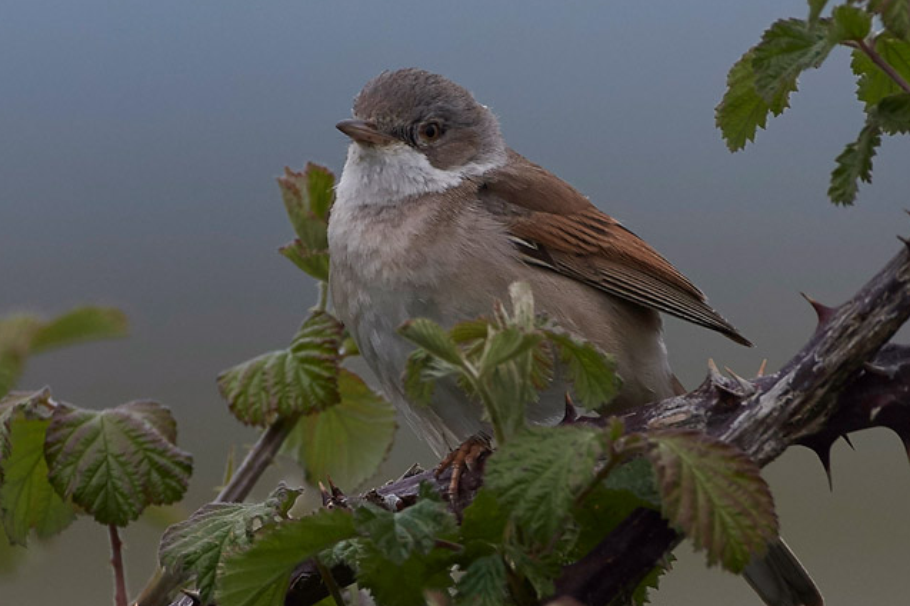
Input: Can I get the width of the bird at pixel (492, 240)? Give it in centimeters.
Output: Close to 5.3 cm.
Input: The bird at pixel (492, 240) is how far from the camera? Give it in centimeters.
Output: The depth is 47.4 cm.
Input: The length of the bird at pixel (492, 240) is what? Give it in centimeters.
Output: Looks like 12.8 cm.
